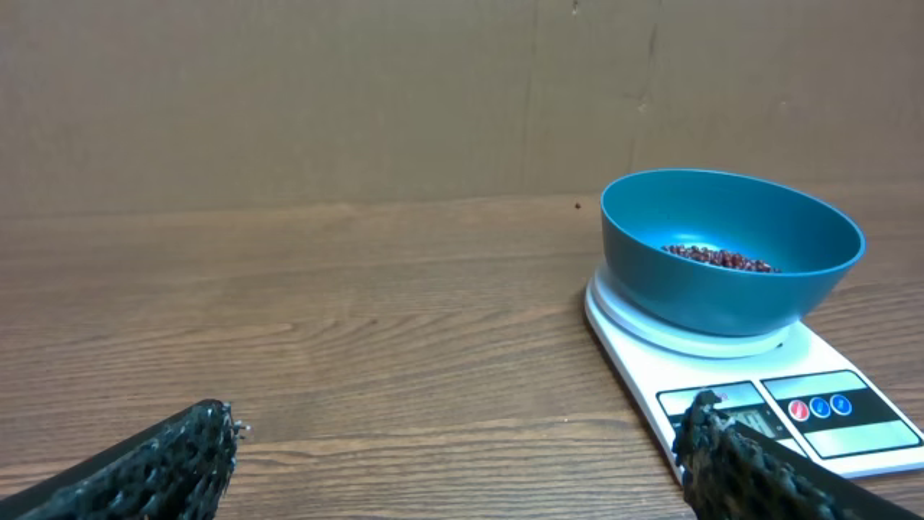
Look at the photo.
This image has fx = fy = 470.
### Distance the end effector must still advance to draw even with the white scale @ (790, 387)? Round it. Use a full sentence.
Only counting the approach direction, the white scale @ (790, 387) is forward of the fingertip plane by 7 in.

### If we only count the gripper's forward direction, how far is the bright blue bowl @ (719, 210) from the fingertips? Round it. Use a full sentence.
Along where the gripper points, the separation between its tips and the bright blue bowl @ (719, 210) is 12 in.

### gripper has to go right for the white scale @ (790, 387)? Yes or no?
yes

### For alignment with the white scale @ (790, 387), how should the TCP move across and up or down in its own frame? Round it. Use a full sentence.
The gripper should go 8 in to the right and 5 in down.

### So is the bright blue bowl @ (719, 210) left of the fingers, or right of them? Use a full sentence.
Compared with the jaws, the bright blue bowl @ (719, 210) is off to the right.

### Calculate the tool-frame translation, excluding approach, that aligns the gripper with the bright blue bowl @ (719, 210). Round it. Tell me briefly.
Move 9 in to the right and 3 in down.

